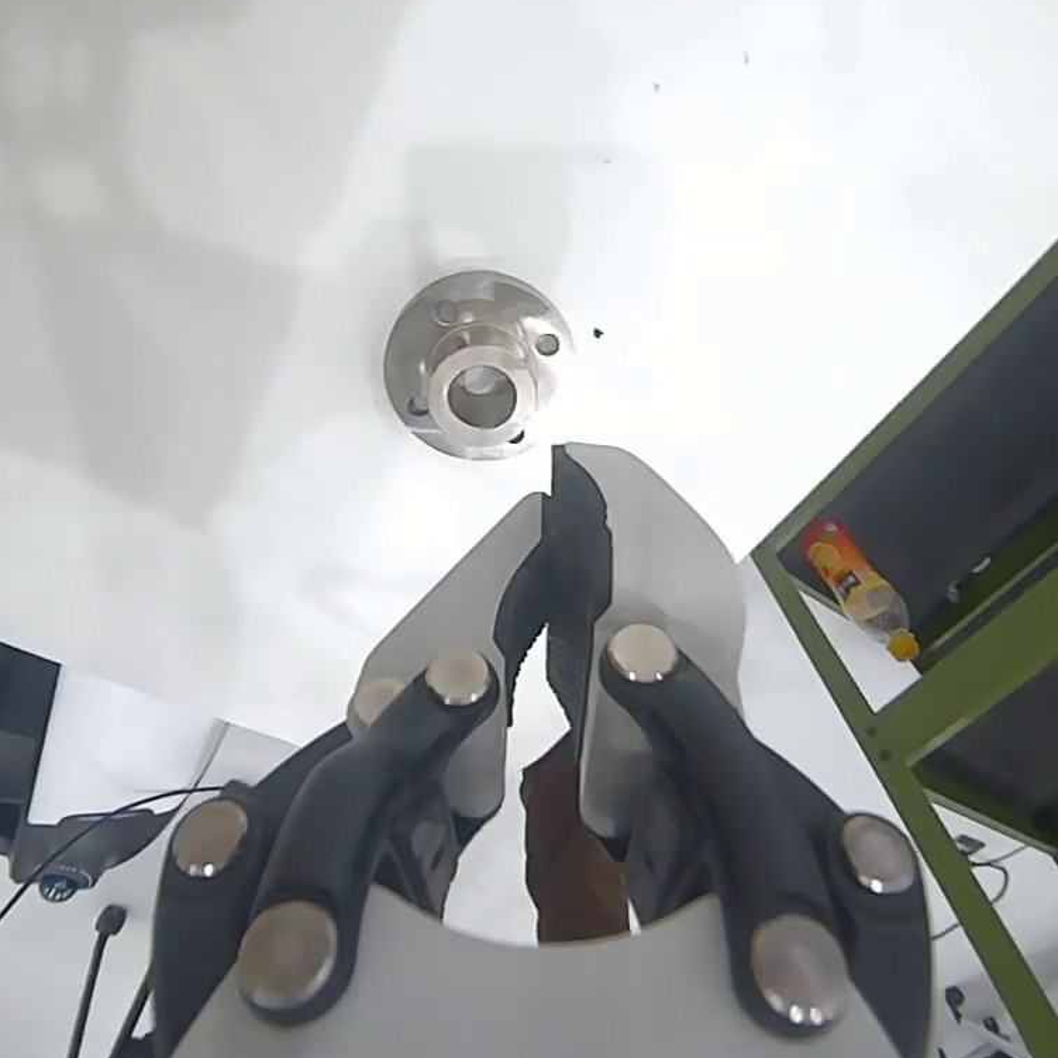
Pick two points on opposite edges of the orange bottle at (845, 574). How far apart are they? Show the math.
Actual size ≈ 21.3 cm
Edges: (808, 529), (914, 657)
Size in the image = √((914 - 808)² + (657 - 529)²) = 166 px
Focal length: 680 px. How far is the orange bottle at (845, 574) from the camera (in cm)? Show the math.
Distance = focal length · actual size / size in the image = 680 · 21.3 / 166 = 87.3 cm
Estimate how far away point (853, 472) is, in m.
0.839
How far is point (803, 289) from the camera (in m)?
0.196
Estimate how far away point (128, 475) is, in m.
0.208
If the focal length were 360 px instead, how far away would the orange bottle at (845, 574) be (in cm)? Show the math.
Distance = focal length · actual size / size in the image = 360 · 21.3 / 166 = 46.2 cm
